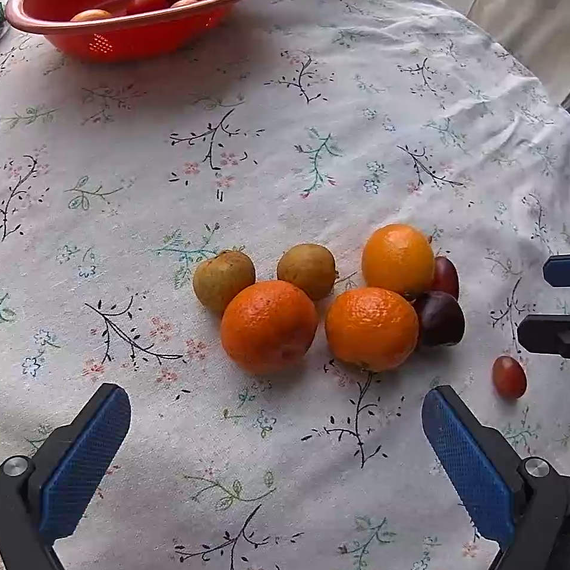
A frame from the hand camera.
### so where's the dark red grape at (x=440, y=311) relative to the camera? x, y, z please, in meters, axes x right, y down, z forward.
(0.077, 0.012, 0.159)

